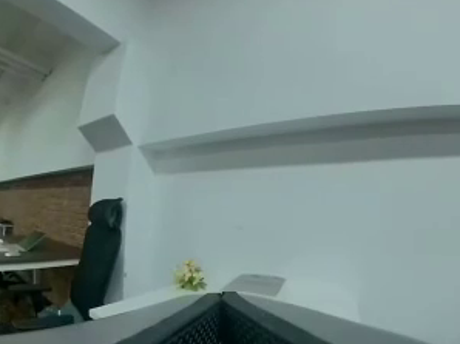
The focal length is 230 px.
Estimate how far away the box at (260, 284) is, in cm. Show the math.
True size ≈ 19.0 cm
Edges: (231, 282), (282, 287)
Apparent size = √((282 - 231)² + (287 - 282)²) = 51 px
Distance from the camera = focal length · true size / apparent size = 230 · 19.0 / 51 = 85.7 cm
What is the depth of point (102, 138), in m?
1.34
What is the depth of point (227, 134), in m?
1.09
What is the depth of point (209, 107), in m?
1.08
